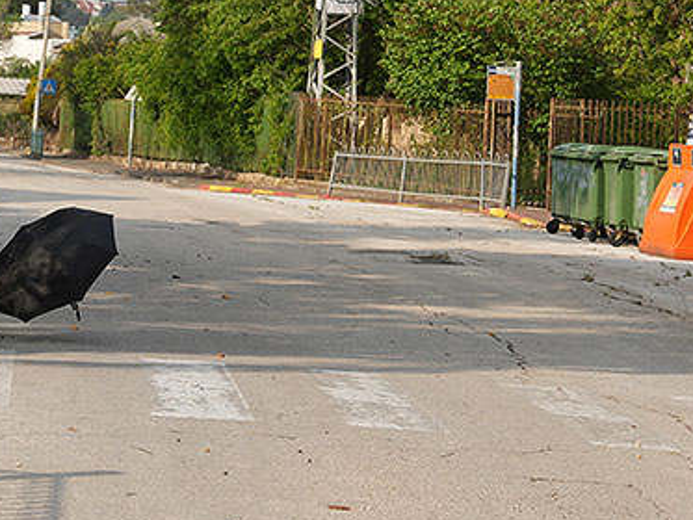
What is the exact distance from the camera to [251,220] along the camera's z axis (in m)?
24.8

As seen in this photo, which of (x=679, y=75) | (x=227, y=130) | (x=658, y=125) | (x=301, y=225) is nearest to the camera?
(x=301, y=225)

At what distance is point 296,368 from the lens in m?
10.8

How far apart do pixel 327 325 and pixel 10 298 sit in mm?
3027

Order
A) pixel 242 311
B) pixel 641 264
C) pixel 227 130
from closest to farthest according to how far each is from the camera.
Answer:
pixel 242 311 → pixel 641 264 → pixel 227 130

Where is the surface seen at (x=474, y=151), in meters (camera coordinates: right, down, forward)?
(3.02, -2.57, 35.49)

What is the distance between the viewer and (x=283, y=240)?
69.0 feet

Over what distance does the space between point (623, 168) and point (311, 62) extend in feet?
56.4

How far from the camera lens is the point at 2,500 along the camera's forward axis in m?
6.65

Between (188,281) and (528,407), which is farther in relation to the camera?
(188,281)

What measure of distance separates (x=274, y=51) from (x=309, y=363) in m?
34.7

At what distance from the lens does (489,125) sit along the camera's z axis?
35.3 meters

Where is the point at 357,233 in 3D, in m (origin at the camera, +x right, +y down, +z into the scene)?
(0.17, -0.42, 23.35)

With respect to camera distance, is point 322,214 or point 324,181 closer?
point 322,214

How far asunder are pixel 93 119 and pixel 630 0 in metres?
37.4

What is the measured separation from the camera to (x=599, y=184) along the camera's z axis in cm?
2434

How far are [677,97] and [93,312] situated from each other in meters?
23.9

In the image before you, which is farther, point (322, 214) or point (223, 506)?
point (322, 214)

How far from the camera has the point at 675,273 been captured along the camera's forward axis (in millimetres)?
19189

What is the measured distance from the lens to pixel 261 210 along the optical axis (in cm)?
2766

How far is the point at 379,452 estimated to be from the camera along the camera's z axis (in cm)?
815

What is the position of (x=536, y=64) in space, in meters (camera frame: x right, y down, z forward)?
(4.56, -4.72, 36.23)

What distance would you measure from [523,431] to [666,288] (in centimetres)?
892
